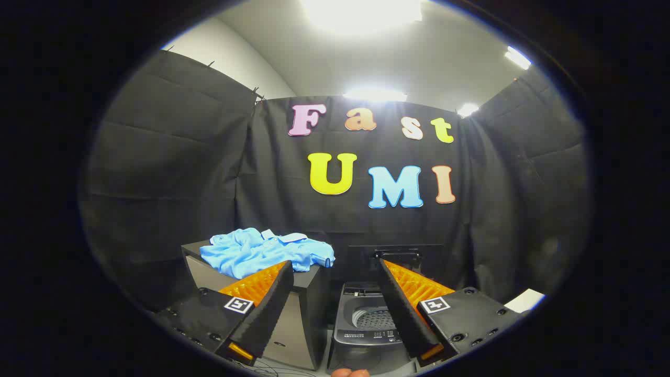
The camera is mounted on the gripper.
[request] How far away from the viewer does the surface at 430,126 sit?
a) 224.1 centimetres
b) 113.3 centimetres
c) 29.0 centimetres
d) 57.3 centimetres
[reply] b
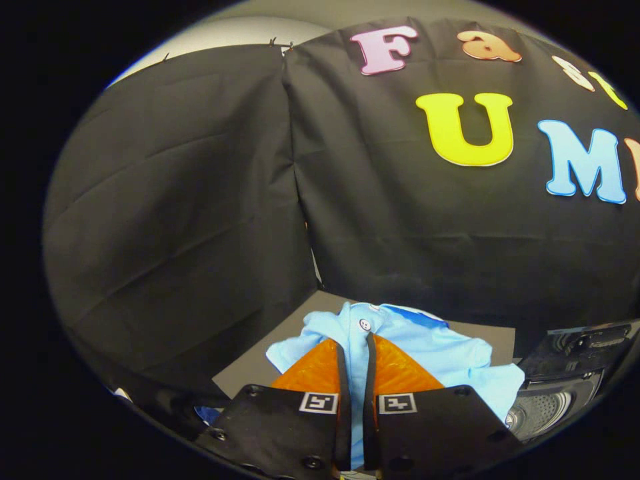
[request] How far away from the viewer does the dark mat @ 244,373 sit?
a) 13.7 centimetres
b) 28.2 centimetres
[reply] b
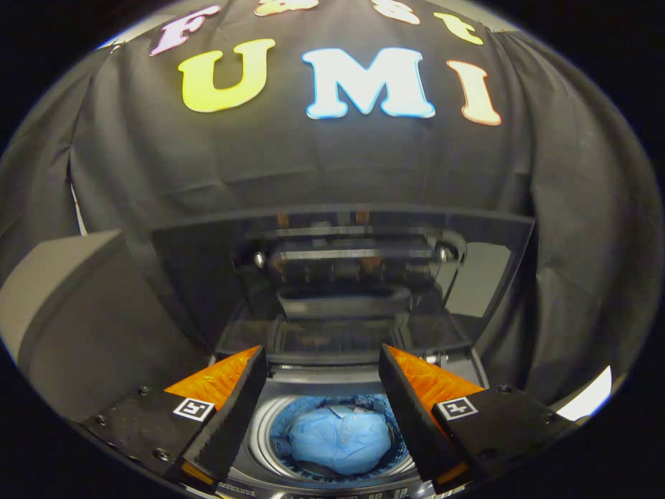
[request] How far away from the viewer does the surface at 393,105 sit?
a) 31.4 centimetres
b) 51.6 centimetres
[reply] b
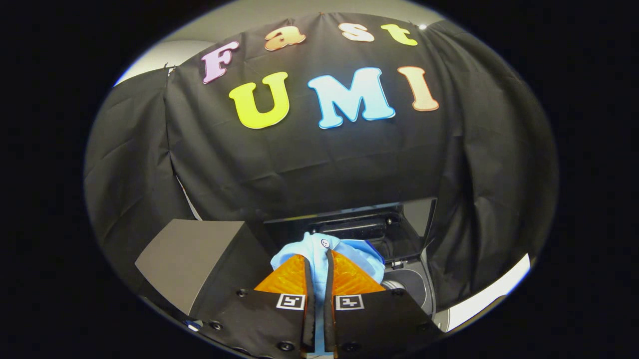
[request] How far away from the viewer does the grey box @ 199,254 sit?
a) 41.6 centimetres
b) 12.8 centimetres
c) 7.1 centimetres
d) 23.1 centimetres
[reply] d
